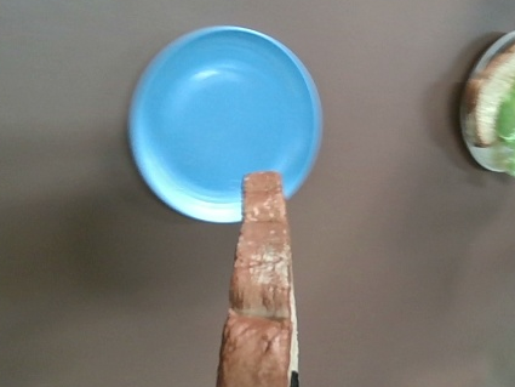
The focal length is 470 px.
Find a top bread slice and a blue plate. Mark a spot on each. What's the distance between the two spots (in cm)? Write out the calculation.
Top bread slice: at (487, 90), depth: about 60.0 cm
Blue plate: at (225, 108), depth: about 48.8 cm
Offset across the image: about 32.3 cm
Depth offset = 60.0 - 48.8 = 11.2 cm
Total distance = sqrt(offset across the image^2 + depth offset^2) = sqrt(32.3^2 + 11.2^2) = 34.2 cm
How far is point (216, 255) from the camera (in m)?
0.54
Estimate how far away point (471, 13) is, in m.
0.61
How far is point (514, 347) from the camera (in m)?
0.91
